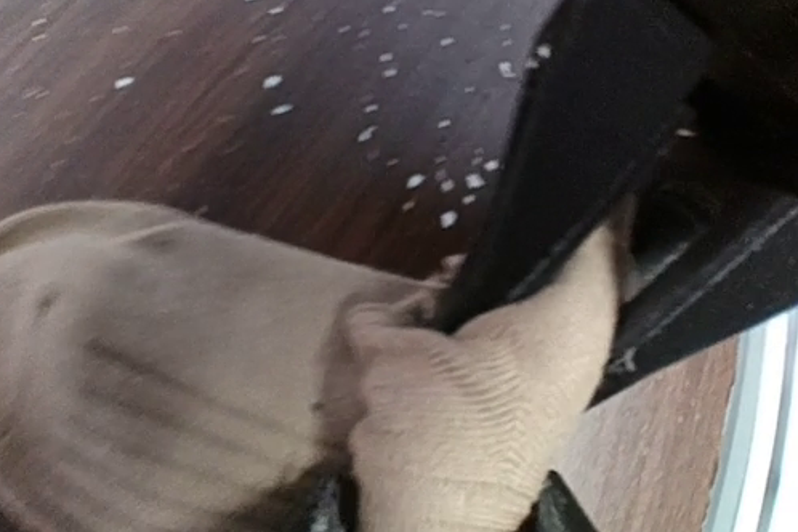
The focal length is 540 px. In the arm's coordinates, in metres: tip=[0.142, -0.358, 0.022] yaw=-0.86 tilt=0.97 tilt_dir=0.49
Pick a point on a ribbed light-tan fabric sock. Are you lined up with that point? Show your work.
Ribbed light-tan fabric sock: at (145, 372)
Spot straight below the gripper: (432, 496)
Gap right in the picture ≈ -0.057 m
Gap up in the picture ≈ 0.019 m
Picture right, in the arm's axes = (cos(yaw), sin(yaw)) = (cos(-0.86), sin(-0.86)) = (0.652, -0.758)
Picture up, in the arm's axes = (-sin(yaw), cos(yaw)) = (0.758, 0.652)
Move = gap right × picture right + gap up × picture up = -0.057 × (0.652, -0.758) + 0.019 × (0.758, 0.652) = (-0.023, 0.056) m
Goal = tip + move = (0.142, -0.358) + (-0.023, 0.056) = (0.119, -0.302) m
Length of the move = √((-0.023)² + 0.056²) = 0.061 m
Lined up (within 0.02 m)? 0.061 ≥ 0.02, so no
